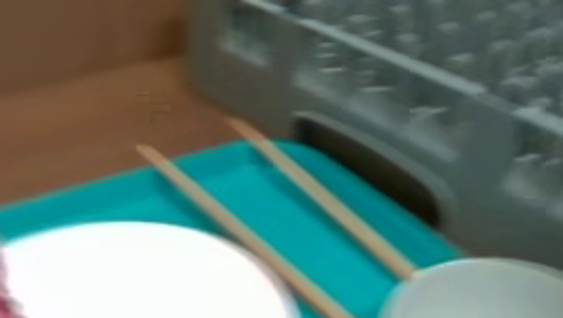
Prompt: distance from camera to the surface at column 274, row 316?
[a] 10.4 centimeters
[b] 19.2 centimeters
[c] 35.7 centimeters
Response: c

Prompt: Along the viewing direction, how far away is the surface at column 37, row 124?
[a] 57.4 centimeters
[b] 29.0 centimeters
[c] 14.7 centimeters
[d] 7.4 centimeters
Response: a

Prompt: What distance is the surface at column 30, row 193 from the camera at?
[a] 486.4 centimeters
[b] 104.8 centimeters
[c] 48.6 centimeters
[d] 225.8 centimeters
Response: c

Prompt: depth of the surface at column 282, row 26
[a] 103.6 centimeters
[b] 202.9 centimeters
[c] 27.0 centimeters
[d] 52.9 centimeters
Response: d

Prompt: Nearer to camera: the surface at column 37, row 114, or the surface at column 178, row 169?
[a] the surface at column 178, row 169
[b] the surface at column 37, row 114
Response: a

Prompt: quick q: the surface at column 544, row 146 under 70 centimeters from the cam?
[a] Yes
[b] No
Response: a

